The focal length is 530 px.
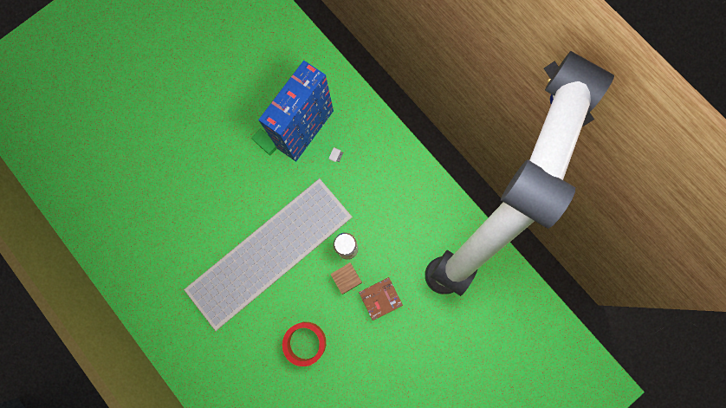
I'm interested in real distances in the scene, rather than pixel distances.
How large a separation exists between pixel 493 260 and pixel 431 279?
0.17 meters

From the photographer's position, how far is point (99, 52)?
142.5 cm

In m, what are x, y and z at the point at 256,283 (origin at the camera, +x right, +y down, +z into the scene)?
(-0.260, 0.195, 1.296)

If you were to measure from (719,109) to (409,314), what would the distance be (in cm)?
175.2

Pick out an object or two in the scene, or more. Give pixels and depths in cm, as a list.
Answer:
- box (298,111): 114.1 cm
- can (346,246): 119.0 cm
- keyboard (267,254): 131.0 cm

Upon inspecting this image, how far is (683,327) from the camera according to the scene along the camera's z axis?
6.724ft

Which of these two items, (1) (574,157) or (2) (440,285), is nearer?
(2) (440,285)

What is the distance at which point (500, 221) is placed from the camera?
32.35 inches

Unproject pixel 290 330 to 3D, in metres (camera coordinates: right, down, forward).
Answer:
(-0.170, 0.298, 1.245)

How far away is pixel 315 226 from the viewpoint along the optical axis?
1.32m

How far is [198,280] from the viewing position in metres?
1.30

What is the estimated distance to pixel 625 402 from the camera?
4.101 ft

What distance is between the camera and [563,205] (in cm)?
71.5

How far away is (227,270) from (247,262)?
0.05 metres

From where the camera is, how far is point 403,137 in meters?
1.37

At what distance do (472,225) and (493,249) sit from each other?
430 millimetres

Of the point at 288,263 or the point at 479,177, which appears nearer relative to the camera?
the point at 288,263

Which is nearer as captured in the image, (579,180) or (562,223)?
(579,180)
